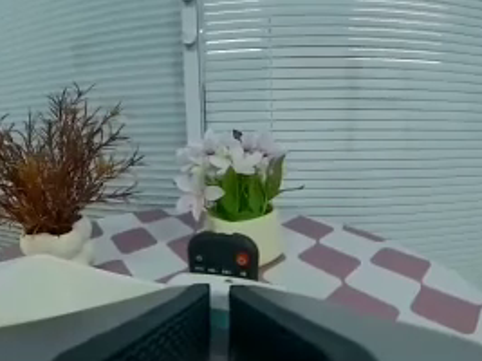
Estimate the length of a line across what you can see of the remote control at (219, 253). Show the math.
Actual size: about 4.5 cm
Edges: (188, 250), (258, 258)
Size in pixels = sqrt((258 - 188)^2 + (258 - 250)^2) = 70 px
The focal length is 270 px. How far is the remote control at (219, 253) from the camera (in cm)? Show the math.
Depth = focal length * actual size / size in pixels = 270 * 4.5 / 70 = 17.4 cm
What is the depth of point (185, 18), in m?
0.585
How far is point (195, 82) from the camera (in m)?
0.609
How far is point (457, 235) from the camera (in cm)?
57.2
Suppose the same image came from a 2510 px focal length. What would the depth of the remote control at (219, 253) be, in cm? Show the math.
Depth = focal length * actual size / size in pixels = 2510 * 4.5 / 70 = 161.4 cm
